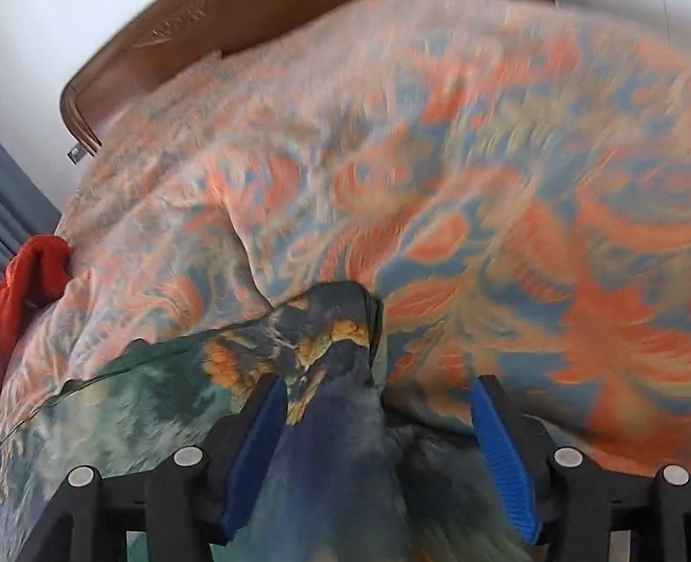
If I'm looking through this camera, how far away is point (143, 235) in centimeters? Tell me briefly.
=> Estimated at 45.8 cm.
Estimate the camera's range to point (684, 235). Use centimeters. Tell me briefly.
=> Somewhere near 12.6 cm.
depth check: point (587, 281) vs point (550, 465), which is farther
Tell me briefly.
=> Point (587, 281) is further away.
